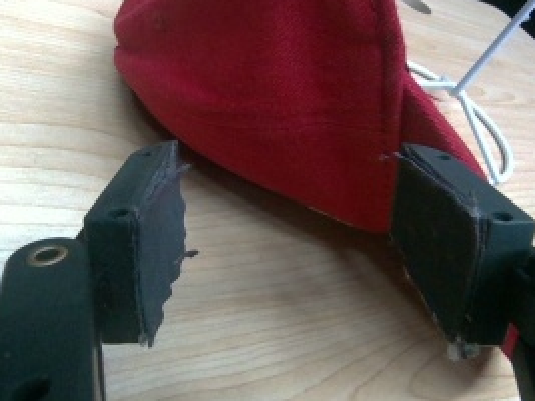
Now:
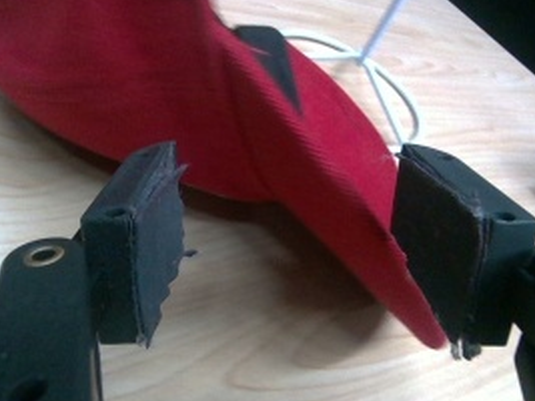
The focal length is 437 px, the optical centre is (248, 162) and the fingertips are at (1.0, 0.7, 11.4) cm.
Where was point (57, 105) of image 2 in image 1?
[217, 128]
